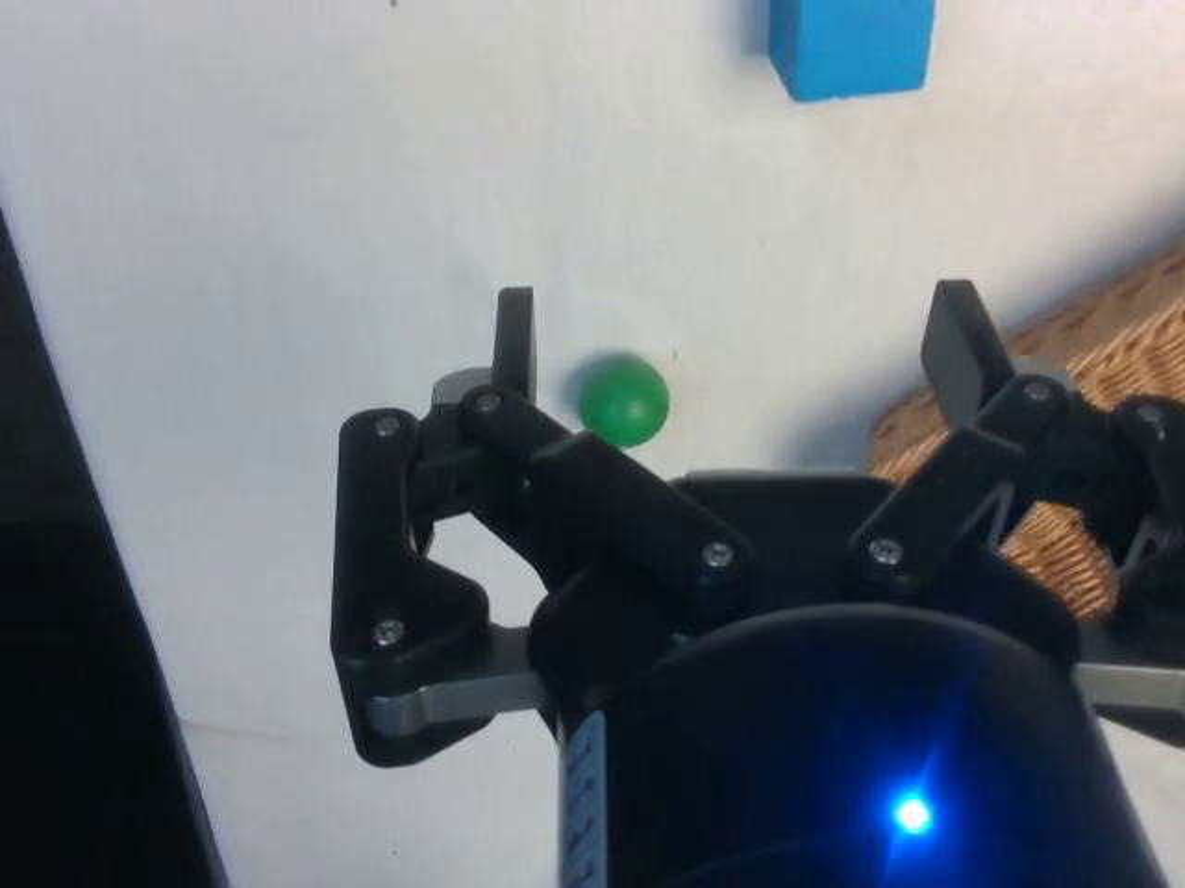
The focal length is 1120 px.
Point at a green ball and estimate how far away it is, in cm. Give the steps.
Pixel: (623, 393)
Edge pixels: (587, 375), (661, 425)
Apparent size = sqrt((661 - 587)^2 + (425 - 375)^2) = 89 px
Actual size: about 4.2 cm
Depth = focal length * actual size / apparent size = 1120 * 4.2 / 89 = 52.9 cm
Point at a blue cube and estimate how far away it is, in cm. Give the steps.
Pixel: (834, 47)
Edge pixels: (769, 50), (928, 50)
Apparent size = 928 - 769 = 159 px
Actual size: about 6.2 cm
Depth = focal length * actual size / apparent size = 1120 * 6.2 / 159 = 43.7 cm
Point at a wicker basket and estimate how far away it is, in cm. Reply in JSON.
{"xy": [1117, 337], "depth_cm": 48.8}
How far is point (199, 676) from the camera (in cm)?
67.4
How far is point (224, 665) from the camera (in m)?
0.669
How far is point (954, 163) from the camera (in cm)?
50.0
